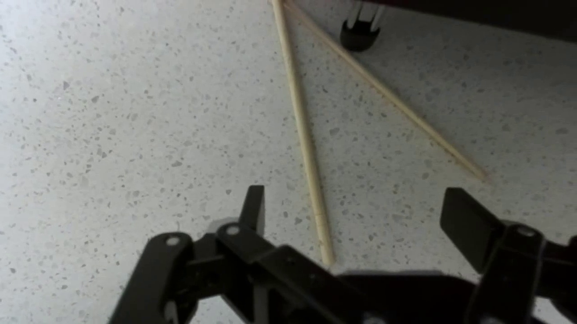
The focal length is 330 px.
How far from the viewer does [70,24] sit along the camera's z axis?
0.21 metres

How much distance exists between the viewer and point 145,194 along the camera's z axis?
0.20 metres

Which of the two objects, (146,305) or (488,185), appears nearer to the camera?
(146,305)

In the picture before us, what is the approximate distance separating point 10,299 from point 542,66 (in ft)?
1.13

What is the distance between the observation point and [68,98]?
20.5cm

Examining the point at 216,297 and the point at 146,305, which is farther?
the point at 216,297

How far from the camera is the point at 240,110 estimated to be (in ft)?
0.65

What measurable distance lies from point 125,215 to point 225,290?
0.375 feet

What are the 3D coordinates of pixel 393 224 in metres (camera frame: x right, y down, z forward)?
(0.060, 0.036, 0.192)

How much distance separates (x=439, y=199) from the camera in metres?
0.19

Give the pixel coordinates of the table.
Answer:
(135,135)

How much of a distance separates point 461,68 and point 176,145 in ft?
0.58

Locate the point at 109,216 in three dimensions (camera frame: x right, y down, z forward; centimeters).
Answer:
(-11.0, 3.2, 20.0)

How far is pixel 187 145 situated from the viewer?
200mm

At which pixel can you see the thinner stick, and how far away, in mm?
(390,94), 191 mm

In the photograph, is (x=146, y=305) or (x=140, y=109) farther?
(x=140, y=109)

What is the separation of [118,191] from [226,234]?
12.1 centimetres

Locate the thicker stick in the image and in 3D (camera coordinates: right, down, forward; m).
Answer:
(304, 130), at (0.008, -0.019, 0.195)

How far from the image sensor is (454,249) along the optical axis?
19.0cm

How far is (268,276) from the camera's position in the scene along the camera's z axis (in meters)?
0.09
